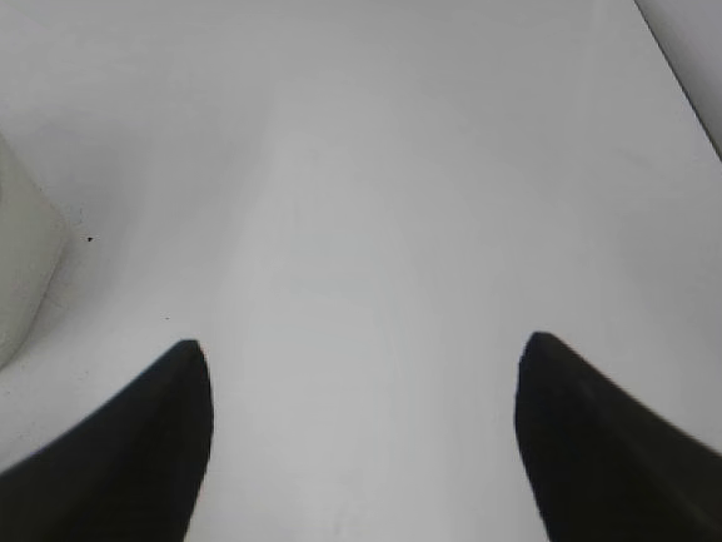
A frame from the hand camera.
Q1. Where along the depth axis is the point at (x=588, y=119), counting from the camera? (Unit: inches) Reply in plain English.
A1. Relative to the camera, the point at (x=588, y=119) sits at a depth of 18.9 inches.

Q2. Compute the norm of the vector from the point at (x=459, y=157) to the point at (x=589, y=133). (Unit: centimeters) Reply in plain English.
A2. A string stretched from the point at (x=459, y=157) to the point at (x=589, y=133) would measure 10.5 centimeters.

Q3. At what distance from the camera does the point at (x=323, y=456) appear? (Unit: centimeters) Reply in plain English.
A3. The point at (x=323, y=456) lies at roughly 33.4 centimeters from the camera.

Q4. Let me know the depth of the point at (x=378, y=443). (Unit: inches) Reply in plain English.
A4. From where the picture was taken, the point at (x=378, y=443) is about 13.3 inches away.

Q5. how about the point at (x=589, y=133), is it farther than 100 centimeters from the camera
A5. No.

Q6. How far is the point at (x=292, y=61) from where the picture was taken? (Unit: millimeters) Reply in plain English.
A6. The point at (x=292, y=61) sits 523 millimeters from the camera.

